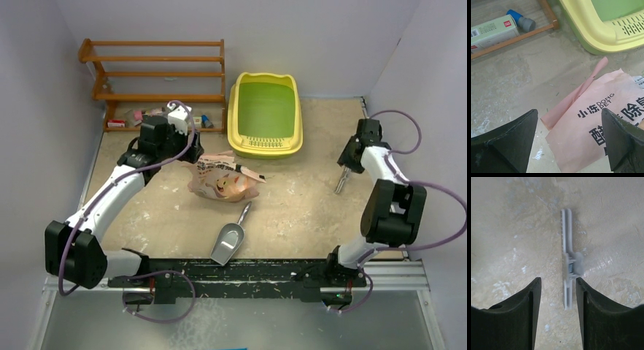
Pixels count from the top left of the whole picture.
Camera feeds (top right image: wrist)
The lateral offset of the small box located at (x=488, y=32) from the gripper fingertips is 7 inches to the left.
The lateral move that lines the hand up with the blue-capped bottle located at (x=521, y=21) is 5 inches to the left.
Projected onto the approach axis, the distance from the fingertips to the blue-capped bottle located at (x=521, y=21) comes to 10 inches.
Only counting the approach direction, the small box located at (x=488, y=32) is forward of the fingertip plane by 8 inches.
